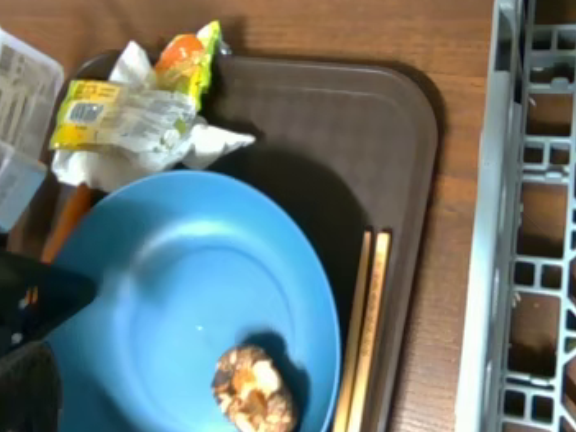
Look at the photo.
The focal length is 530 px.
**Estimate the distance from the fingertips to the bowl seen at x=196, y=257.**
28.3 cm

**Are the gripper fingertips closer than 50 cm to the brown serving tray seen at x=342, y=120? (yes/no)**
Yes

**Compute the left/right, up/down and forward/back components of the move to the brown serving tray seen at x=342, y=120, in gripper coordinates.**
0.3 cm to the right, 3.3 cm down, 26.5 cm forward

